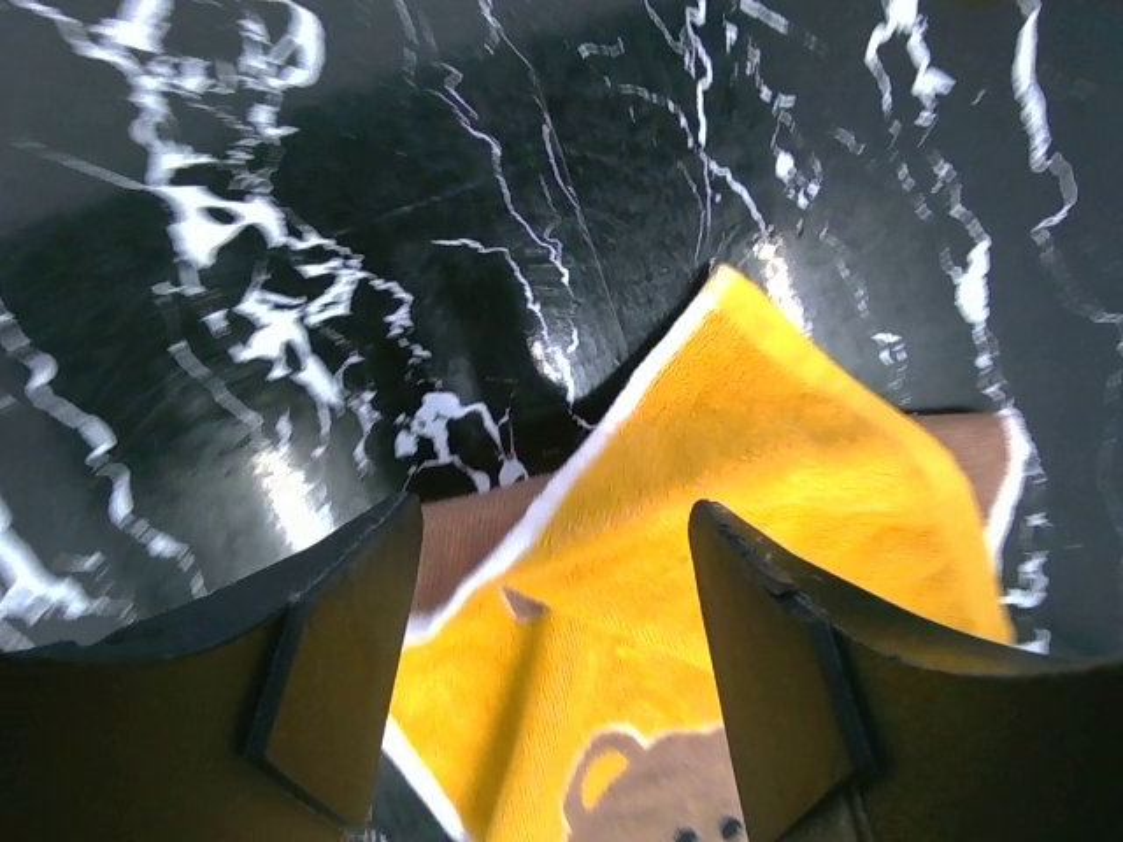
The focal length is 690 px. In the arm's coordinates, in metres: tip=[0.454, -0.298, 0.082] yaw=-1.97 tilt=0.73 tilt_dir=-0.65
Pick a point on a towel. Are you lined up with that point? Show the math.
Towel: at (555, 714)
Spot straight below the gripper: (508, 450)
Offset right in the image ≈ 0.013 m
Offset up in the image ≈ -0.088 m
Image right, in the arm's axes = (cos(yaw), sin(yaw)) = (cos(-1.97), sin(-1.97)) = (-0.389, -0.921)
Image up, in the arm's axes = (-sin(yaw), cos(yaw)) = (0.921, -0.389)
Move = offset right × image right + offset up × image up = 0.013 × (-0.389, -0.921) + (-0.088) × (0.921, -0.389) = (-0.086, 0.022) m
Target = tip + move = (0.454, -0.298) + (-0.086, 0.022) = (0.368, -0.276) m
Distance to move = √((-0.086)² + 0.022²) = 0.089 m
Lined up (within 0.02 m)? 0.089 ≥ 0.02, so no
